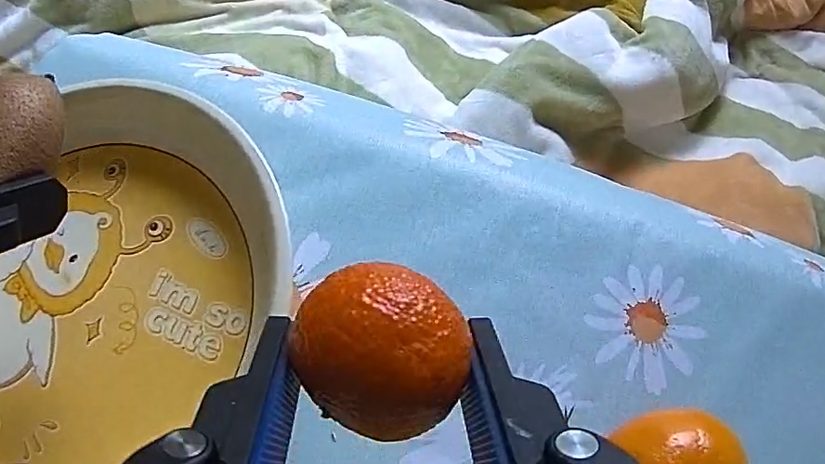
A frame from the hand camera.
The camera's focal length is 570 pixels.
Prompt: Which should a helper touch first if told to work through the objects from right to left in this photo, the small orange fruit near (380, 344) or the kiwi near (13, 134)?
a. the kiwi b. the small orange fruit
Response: b

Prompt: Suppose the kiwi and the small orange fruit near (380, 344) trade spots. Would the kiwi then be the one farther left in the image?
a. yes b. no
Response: b

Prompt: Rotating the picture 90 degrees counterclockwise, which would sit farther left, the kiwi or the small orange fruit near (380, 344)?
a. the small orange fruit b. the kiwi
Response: b

